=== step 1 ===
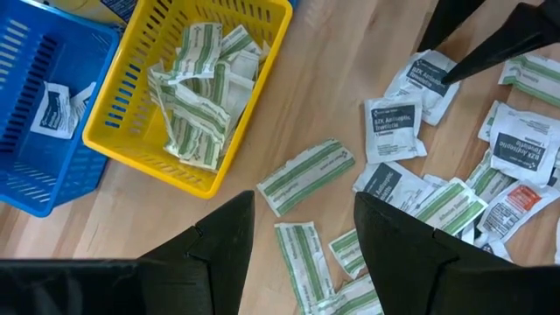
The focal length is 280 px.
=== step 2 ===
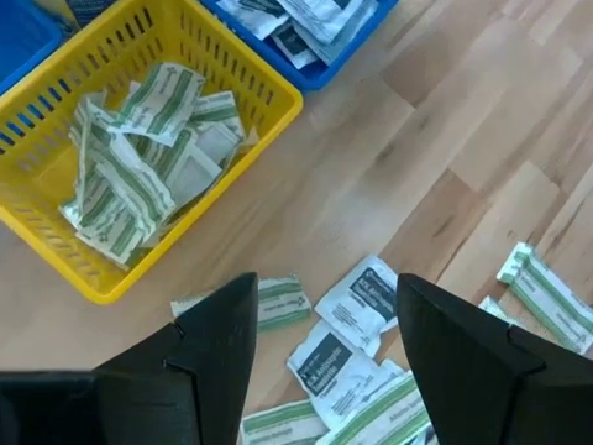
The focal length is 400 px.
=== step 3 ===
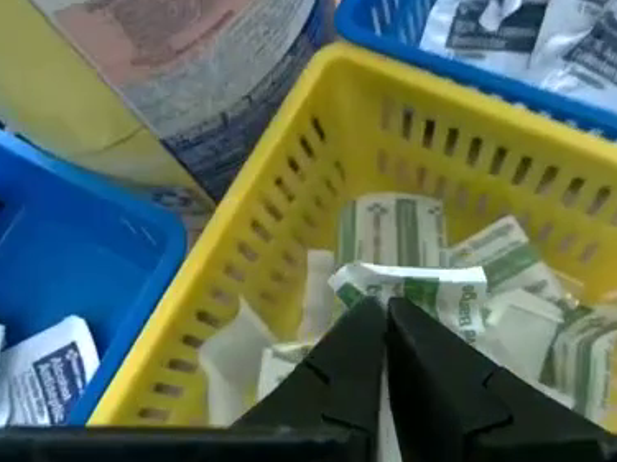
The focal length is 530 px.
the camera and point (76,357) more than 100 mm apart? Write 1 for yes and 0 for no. 1
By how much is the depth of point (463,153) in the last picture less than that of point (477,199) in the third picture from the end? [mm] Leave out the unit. 70
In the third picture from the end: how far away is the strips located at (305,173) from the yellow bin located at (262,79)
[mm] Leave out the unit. 90
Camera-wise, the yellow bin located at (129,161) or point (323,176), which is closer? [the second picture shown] yellow bin located at (129,161)
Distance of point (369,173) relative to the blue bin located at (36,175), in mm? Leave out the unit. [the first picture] 302
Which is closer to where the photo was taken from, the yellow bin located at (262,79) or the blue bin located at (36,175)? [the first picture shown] yellow bin
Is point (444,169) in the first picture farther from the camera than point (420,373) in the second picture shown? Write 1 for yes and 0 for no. 1
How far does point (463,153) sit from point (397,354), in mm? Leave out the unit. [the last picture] 83
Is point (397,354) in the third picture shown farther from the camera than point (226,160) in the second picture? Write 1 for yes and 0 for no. 0
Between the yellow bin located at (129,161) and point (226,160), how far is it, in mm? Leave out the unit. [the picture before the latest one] 57
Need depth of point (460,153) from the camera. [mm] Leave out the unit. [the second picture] 296
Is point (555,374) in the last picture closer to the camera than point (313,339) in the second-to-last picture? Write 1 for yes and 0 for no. 1
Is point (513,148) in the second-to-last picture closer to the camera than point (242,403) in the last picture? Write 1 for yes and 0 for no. 0
